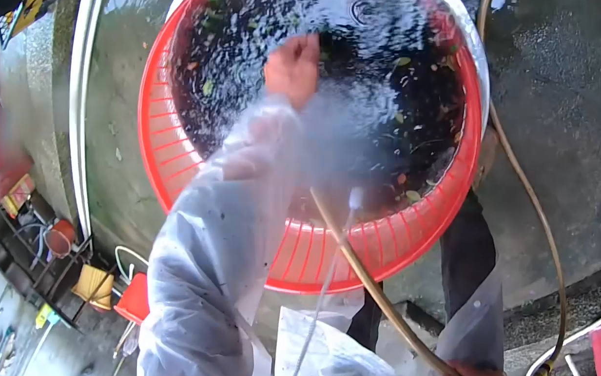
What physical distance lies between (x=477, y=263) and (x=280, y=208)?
15.96 inches

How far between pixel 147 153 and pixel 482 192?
83.3cm

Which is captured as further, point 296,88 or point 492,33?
point 492,33

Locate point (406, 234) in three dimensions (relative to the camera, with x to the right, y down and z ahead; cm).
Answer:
(20.3, 8.9, 55.0)

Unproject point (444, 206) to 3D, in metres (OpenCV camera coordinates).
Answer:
(0.247, 0.031, 0.474)

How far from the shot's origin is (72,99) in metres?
1.010

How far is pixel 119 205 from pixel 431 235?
5.261ft

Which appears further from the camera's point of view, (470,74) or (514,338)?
(514,338)

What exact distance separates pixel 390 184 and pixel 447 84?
0.753 ft

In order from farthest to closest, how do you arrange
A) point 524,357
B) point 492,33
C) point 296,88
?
point 524,357, point 492,33, point 296,88

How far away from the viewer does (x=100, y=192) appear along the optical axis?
4.857 ft

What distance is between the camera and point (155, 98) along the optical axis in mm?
578

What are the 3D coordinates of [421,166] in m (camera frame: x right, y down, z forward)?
(0.223, -0.041, 0.524)

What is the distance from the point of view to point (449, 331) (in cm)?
39.5

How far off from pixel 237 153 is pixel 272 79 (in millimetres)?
111

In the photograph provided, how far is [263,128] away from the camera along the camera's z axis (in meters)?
0.334

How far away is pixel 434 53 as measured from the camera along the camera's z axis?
38.7 centimetres

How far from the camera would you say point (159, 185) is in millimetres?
609

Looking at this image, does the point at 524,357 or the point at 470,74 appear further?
the point at 524,357

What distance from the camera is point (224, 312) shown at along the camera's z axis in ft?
0.857

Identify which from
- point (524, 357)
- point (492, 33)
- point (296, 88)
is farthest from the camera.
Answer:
point (524, 357)

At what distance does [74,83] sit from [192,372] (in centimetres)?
133.8

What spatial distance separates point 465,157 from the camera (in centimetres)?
44.1
